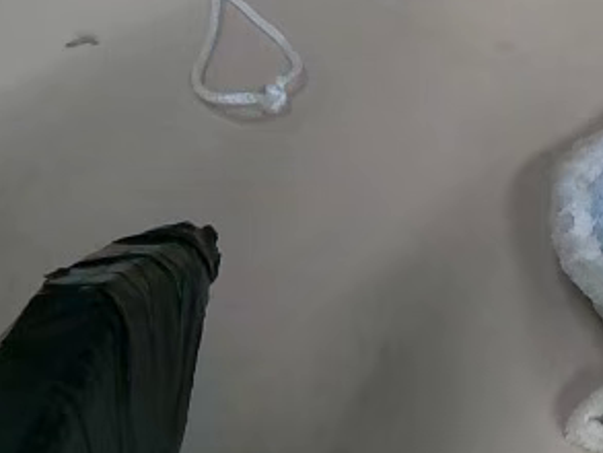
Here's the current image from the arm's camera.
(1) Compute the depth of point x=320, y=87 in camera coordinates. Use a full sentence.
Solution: Point x=320, y=87 lies at roughly 8.5 inches from the camera.
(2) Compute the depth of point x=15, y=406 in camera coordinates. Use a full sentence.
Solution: Point x=15, y=406 lies at roughly 2.6 inches from the camera.
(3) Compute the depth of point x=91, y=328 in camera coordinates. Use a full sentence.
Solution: Point x=91, y=328 lies at roughly 2.9 inches from the camera.
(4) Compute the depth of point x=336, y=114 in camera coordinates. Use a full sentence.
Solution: Point x=336, y=114 lies at roughly 8.2 inches from the camera.
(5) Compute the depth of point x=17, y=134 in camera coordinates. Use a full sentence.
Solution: Point x=17, y=134 lies at roughly 7.6 inches from the camera.
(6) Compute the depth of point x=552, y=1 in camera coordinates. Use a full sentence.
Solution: Point x=552, y=1 lies at roughly 10.1 inches from the camera.
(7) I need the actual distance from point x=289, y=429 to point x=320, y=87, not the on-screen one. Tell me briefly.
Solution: Straight-line distance, point x=289, y=429 to point x=320, y=87: 3.9 inches.
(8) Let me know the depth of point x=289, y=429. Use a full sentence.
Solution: Looking through the camera, point x=289, y=429 is about 5.8 inches away.
